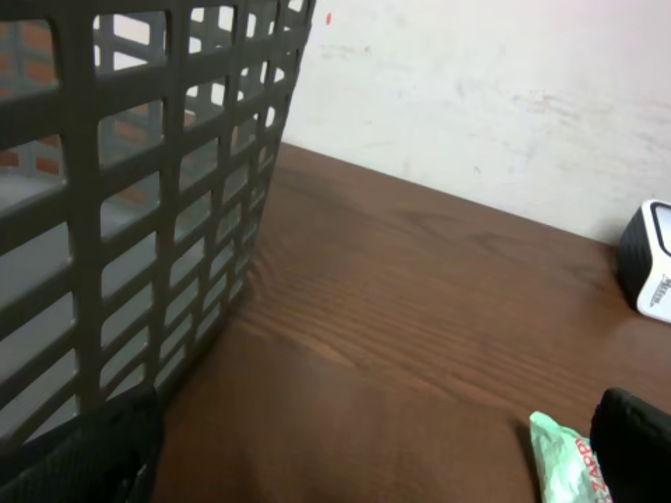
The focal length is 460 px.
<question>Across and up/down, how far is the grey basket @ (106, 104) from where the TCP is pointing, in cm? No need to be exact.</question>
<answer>Shift it 6 centimeters to the left and 6 centimeters up.</answer>
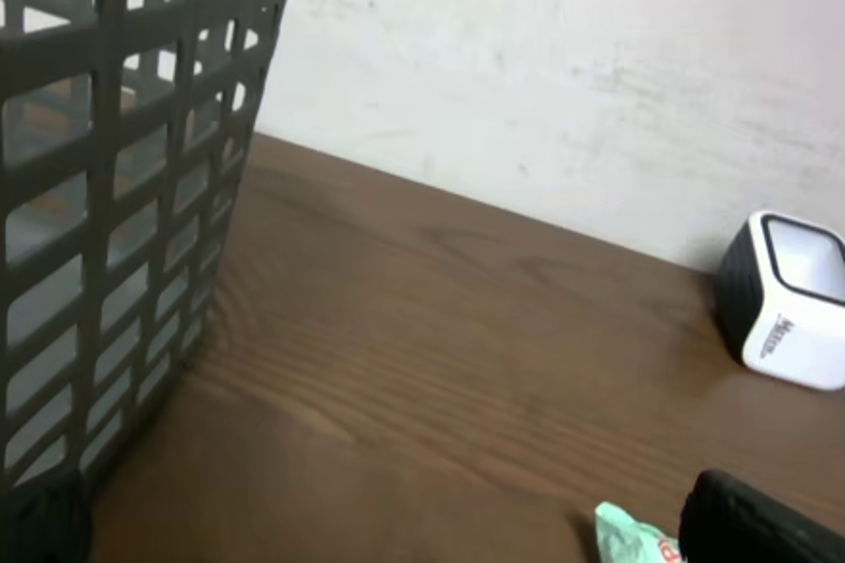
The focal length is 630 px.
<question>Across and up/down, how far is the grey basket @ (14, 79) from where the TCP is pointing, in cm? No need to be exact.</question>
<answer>Shift it 6 centimeters to the left and 6 centimeters up.</answer>
